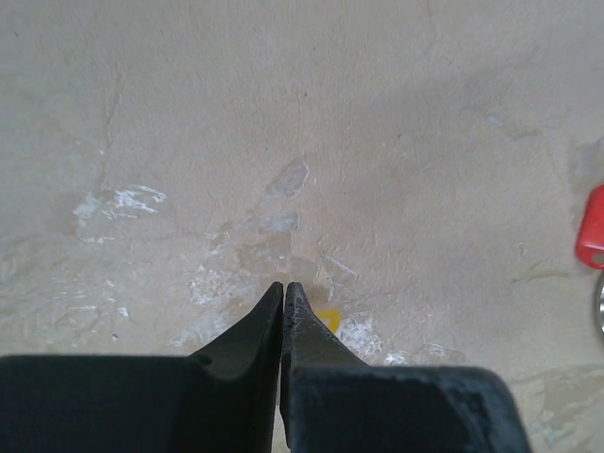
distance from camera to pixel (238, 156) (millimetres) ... 188
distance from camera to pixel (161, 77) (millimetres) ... 182
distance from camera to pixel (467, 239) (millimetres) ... 200
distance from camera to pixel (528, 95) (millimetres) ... 199
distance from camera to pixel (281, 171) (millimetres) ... 190
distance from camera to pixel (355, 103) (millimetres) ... 191
